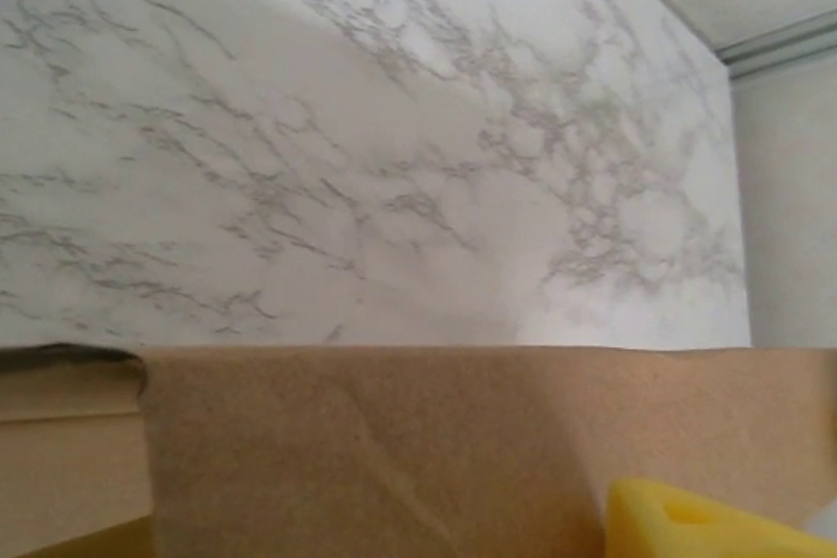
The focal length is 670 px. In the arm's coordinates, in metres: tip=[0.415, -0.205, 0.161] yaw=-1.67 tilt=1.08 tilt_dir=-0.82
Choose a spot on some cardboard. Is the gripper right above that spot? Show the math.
Cardboard: at (380, 517)
Spot straight below the gripper: (466, 510)
Error right in the picture ~ -0.029 m
Error up in the picture ~ 0.002 m
Picture right, in the arm's axes = (cos(yaw), sin(yaw)) = (cos(-1.67), sin(-1.67)) = (-0.099, -0.995)
Picture up, in the arm's axes = (-sin(yaw), cos(yaw)) = (0.995, -0.099)
Move = error right * picture right + error up * picture up = -0.029 * (-0.099, -0.995) + 0.002 * (0.995, -0.099) = (0.005, 0.029) m
Goal = tip + move = (0.415, -0.205) + (0.005, 0.029) = (0.420, -0.176) m
Length of the move = sqrt(0.005**2 + 0.029**2) = 0.029 m
Lined up (within 0.02 m)? 0.029 >= 0.02, so no
